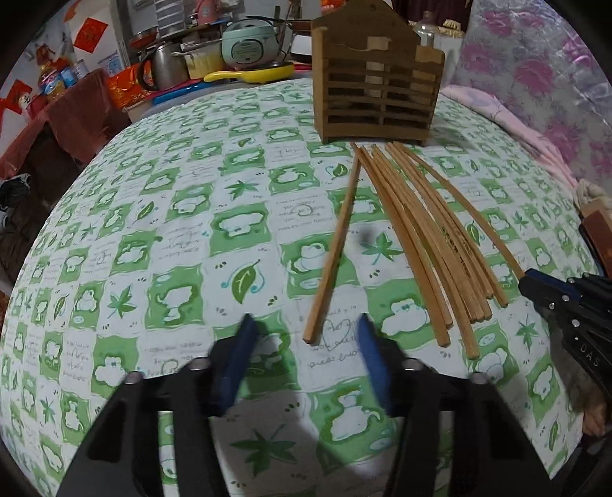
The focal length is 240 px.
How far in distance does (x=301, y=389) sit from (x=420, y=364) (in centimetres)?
5.9

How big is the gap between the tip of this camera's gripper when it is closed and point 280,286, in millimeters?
26

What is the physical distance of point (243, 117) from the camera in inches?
12.02

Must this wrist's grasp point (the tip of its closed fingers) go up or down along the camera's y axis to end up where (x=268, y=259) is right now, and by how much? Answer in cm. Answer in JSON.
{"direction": "up", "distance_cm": 3.6}

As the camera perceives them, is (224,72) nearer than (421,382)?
No

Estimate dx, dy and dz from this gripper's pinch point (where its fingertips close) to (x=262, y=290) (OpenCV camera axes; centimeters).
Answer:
(-2.6, -1.7, 0.6)

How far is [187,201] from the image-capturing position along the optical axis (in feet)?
0.61

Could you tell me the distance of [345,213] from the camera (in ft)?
0.56

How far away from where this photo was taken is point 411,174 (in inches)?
8.07

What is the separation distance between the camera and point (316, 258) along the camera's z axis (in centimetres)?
15.0

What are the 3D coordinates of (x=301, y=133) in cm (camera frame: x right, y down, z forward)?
(-0.7, -15.6, 25.9)

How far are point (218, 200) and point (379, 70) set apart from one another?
21.2 cm

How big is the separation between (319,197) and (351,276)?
0.07m

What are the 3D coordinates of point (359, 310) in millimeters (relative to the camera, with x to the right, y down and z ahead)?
(30, 28, 129)

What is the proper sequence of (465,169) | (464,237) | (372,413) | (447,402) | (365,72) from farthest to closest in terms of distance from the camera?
(465,169) > (365,72) > (464,237) > (372,413) > (447,402)

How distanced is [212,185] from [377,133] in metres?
0.19

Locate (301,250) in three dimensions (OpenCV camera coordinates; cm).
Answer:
(-0.4, -0.6, 15.3)

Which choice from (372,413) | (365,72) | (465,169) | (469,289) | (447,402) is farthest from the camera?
(465,169)

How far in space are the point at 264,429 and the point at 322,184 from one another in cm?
18.2

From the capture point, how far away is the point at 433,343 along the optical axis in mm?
115

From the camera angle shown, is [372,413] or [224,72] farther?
[224,72]

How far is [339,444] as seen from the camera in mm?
86

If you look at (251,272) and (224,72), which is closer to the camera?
(251,272)

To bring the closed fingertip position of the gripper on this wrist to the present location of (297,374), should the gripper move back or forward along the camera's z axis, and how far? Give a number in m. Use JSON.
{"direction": "back", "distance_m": 0.023}

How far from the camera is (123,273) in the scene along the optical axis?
0.463 ft

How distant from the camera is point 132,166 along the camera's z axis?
242 mm

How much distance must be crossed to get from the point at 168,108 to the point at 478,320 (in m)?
0.71
